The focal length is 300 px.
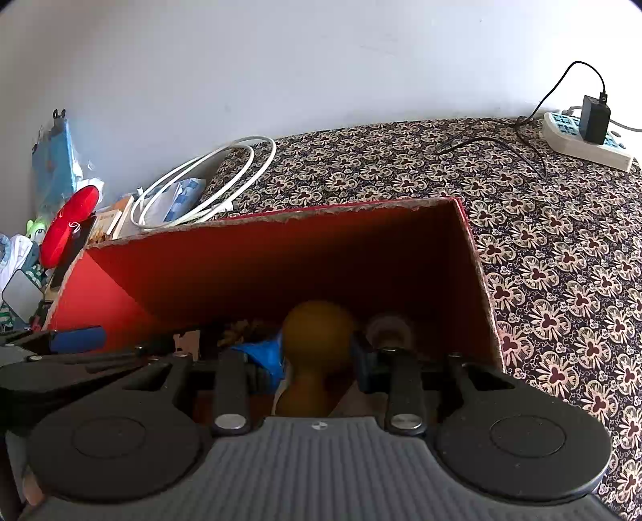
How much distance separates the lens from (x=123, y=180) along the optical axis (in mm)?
616

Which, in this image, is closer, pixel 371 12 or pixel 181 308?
pixel 181 308

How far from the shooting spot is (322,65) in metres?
0.41

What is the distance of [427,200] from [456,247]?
2.8cm

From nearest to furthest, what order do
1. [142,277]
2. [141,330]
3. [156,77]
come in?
[142,277]
[141,330]
[156,77]

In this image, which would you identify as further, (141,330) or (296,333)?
(141,330)

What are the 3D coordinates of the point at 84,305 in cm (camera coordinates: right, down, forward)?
(-20.6, 3.6, 20.2)

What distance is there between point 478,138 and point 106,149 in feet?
2.52

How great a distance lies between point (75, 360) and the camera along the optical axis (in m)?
0.10

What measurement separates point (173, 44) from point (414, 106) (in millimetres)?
438

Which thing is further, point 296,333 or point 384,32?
point 384,32

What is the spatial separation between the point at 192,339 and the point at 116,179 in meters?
0.61

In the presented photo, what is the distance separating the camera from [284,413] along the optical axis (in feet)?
0.60

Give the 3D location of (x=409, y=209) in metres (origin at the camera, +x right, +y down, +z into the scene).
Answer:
(0.046, -0.028, 0.150)

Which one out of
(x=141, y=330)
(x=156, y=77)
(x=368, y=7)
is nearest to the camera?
(x=141, y=330)

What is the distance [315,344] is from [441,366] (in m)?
0.12

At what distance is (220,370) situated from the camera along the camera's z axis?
7.9 centimetres

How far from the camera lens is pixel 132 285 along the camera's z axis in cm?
24.2

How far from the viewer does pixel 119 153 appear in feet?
1.82

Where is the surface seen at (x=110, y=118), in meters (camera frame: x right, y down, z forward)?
(-0.458, -0.319, 0.482)

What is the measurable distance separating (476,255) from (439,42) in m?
0.43

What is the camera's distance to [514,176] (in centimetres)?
31.8

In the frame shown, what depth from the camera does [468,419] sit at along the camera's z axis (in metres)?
0.05
